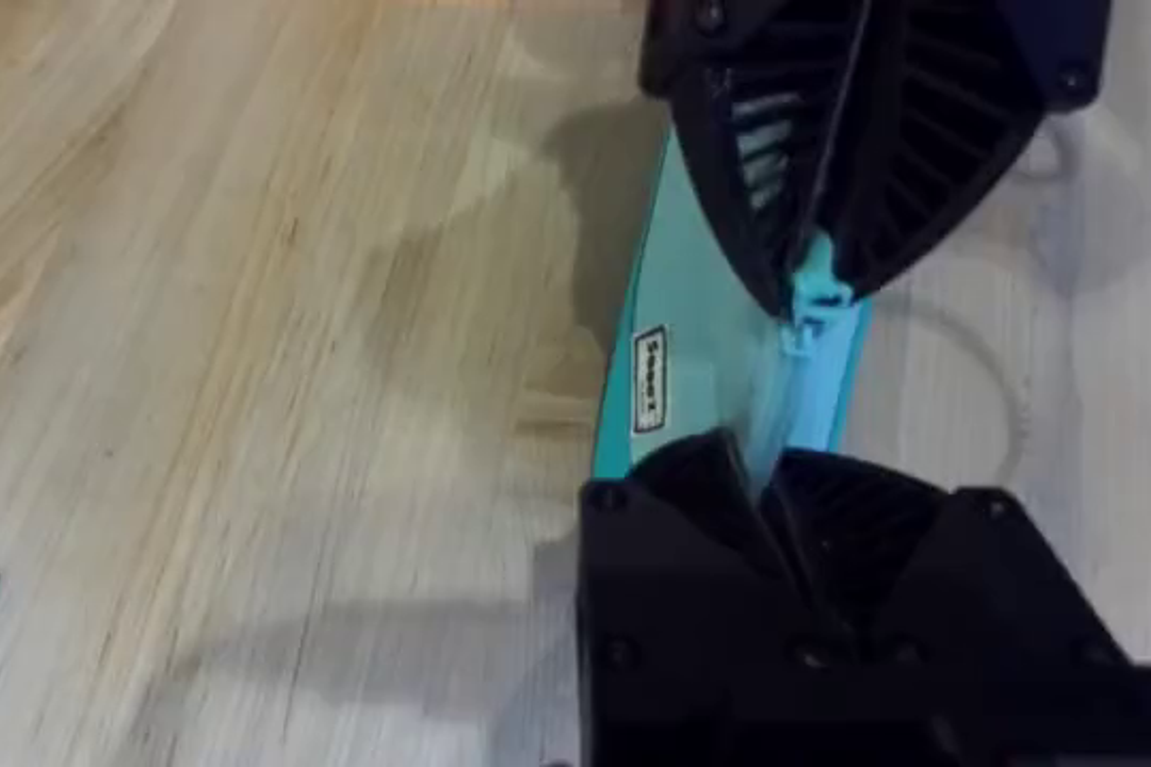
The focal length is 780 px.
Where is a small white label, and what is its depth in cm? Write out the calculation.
Pixel: (653, 384)
Opposite edges: (650, 329), (650, 431)
Span in the image = 431 - 329 = 102 px
True span ≈ 2.9 cm
Distance from the camera = focal length · true span / span in the image = 780 · 2.9 / 102 = 22.2 cm
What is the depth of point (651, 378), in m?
0.220
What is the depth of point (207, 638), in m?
0.251
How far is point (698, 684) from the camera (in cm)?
11.2
